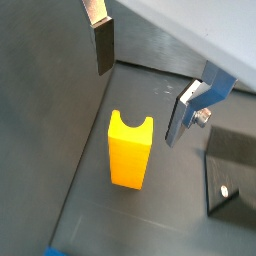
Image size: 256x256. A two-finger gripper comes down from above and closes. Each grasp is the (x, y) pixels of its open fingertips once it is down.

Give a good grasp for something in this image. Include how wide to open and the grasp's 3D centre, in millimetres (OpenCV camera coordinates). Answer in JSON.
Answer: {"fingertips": [[101, 144], [157, 149]], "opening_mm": 71, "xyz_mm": [5, 17, 197]}

